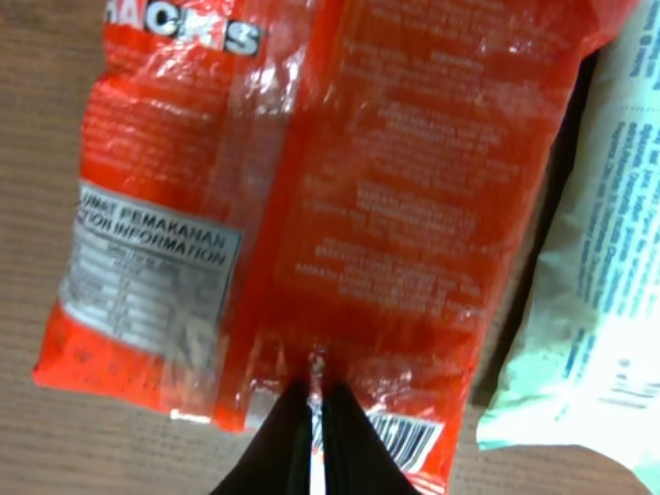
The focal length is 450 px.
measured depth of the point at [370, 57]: 3.5 inches
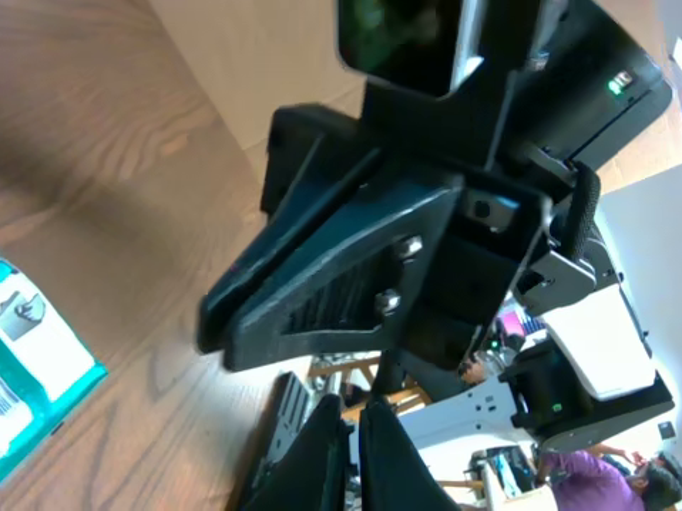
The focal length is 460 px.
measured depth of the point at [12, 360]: 15.1 inches
